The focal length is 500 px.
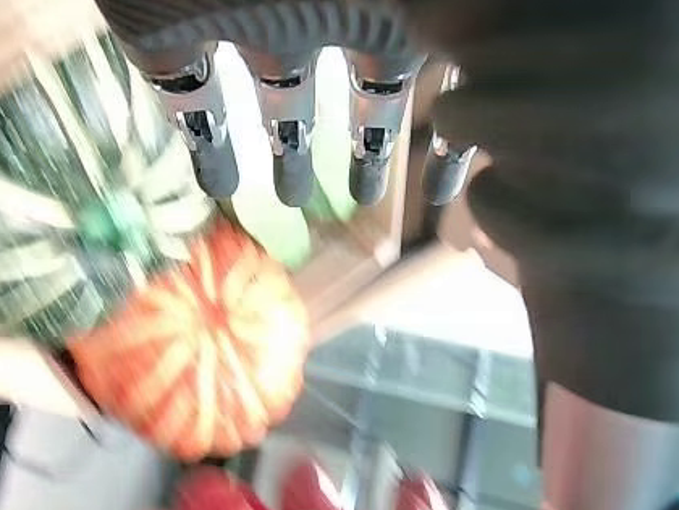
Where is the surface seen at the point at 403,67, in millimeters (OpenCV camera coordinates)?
(15, -43, 124)

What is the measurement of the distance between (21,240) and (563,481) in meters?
0.283

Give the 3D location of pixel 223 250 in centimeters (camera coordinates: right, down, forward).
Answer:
(-10.1, -0.3, 44.7)

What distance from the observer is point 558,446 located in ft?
0.221

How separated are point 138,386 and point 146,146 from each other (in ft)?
0.667

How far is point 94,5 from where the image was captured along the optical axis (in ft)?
0.703

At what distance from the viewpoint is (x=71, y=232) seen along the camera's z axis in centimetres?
28.5

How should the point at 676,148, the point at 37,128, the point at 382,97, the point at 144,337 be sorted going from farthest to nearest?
the point at 144,337, the point at 37,128, the point at 382,97, the point at 676,148

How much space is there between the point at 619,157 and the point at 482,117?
0.016 metres

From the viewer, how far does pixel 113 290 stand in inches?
13.19

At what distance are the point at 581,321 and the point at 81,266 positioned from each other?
0.987 feet

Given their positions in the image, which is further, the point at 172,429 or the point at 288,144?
the point at 172,429

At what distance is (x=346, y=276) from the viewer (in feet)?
2.015

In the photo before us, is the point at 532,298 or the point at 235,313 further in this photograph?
the point at 235,313

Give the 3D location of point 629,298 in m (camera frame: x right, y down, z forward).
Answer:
(0.032, 0.005, 0.056)

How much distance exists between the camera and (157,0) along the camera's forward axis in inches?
3.07

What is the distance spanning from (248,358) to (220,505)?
1.083ft

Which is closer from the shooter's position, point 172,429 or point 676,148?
point 676,148

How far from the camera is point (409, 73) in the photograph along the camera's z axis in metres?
0.131

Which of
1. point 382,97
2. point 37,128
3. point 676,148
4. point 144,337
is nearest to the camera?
point 676,148

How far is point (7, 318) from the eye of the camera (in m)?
0.291

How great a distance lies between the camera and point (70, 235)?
11.22 inches

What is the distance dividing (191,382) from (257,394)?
0.194 ft
